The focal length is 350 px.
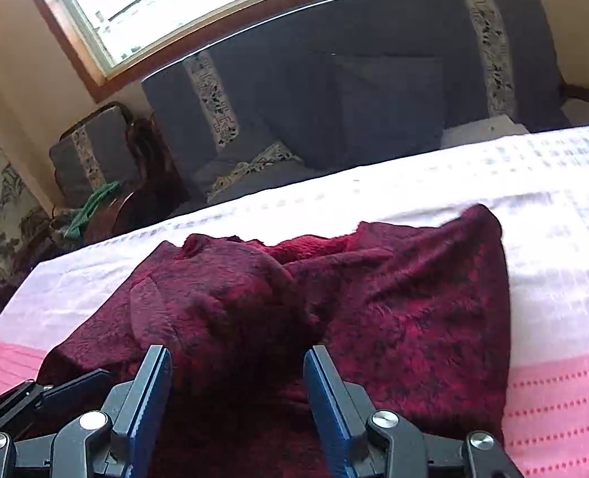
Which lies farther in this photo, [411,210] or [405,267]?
[411,210]

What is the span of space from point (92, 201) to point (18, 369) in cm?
95.4

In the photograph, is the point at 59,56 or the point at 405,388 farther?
the point at 59,56

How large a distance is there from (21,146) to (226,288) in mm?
2168

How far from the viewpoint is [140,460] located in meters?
0.06

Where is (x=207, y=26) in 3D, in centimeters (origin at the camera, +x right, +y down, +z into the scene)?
(-31.5, -88.1, 118.7)

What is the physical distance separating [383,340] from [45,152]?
218.9cm

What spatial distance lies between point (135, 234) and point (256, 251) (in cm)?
40.9

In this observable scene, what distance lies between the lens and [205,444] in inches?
7.90

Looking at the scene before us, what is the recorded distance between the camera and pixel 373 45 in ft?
3.22

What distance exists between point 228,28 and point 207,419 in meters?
1.39

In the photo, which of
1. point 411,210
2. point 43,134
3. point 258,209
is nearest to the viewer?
point 411,210

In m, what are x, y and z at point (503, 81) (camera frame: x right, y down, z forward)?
(0.734, -0.539, 0.934)

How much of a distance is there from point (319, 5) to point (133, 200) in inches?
36.95

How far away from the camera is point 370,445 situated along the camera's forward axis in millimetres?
73

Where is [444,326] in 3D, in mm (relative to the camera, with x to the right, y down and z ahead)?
(93, 50, 192)

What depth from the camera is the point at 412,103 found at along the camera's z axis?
3.144 feet

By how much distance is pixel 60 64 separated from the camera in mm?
1302

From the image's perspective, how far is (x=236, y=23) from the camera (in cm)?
117.0

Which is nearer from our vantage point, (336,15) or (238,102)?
(336,15)

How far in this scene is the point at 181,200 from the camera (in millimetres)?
1388

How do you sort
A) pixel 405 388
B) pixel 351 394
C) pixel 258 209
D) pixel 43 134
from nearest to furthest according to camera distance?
pixel 351 394, pixel 405 388, pixel 258 209, pixel 43 134

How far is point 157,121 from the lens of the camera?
4.242 feet
